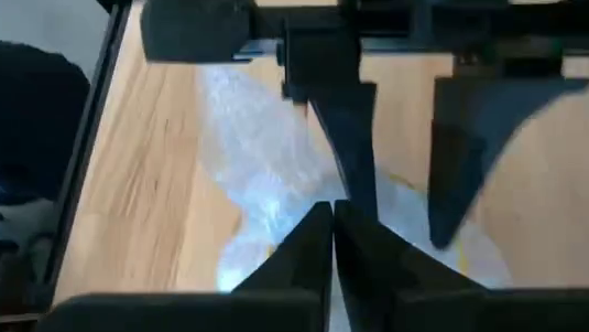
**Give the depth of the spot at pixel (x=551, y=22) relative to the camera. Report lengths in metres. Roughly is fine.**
Depth: 0.13 metres.

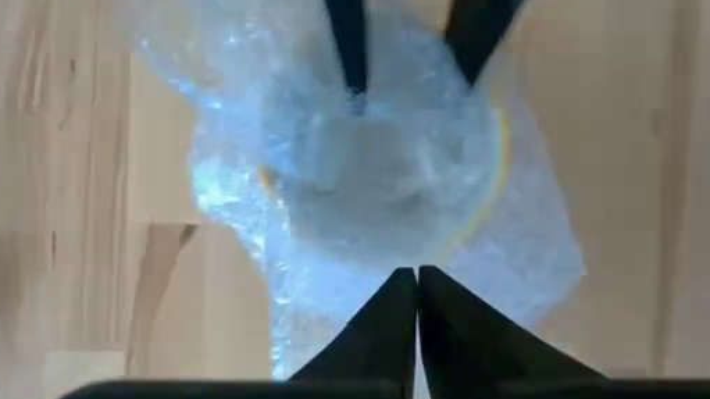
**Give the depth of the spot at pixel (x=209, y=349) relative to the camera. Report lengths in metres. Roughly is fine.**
Depth: 0.26 metres.

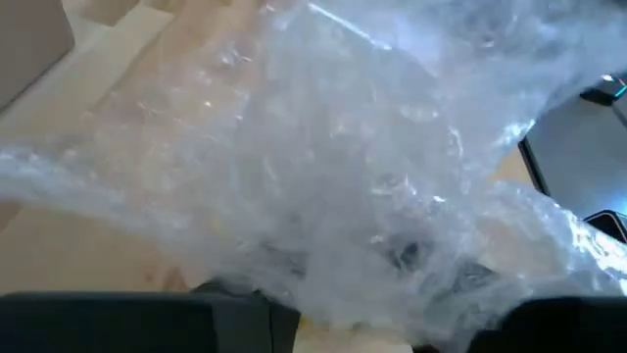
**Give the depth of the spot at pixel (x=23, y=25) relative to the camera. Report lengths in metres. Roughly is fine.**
Depth: 0.20 metres.

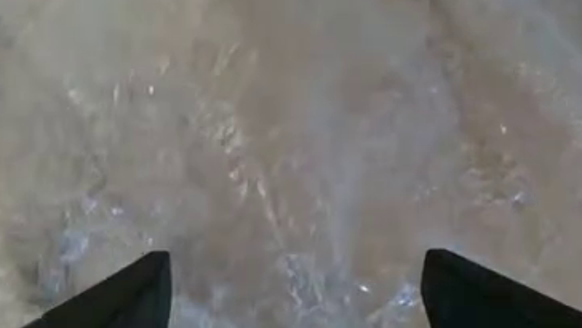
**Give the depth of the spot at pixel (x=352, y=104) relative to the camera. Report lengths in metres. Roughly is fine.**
Depth: 0.15 metres.

